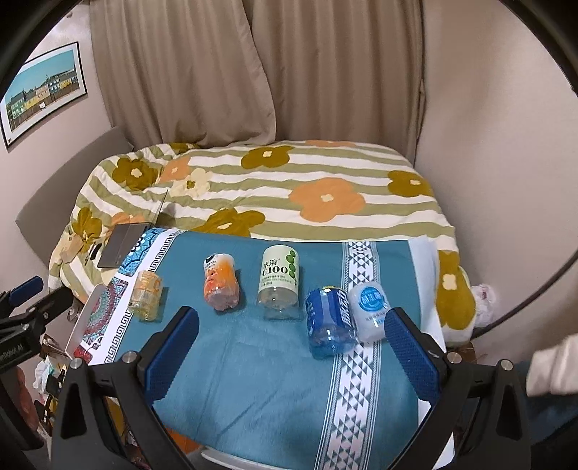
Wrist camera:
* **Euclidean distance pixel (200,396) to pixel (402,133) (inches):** 63
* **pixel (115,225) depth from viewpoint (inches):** 33
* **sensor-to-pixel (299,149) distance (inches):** 43
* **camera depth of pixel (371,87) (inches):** 40
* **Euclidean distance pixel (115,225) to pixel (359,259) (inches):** 43
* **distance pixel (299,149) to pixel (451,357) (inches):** 46
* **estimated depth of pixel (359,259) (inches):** 16
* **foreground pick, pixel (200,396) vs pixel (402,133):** pixel (200,396)
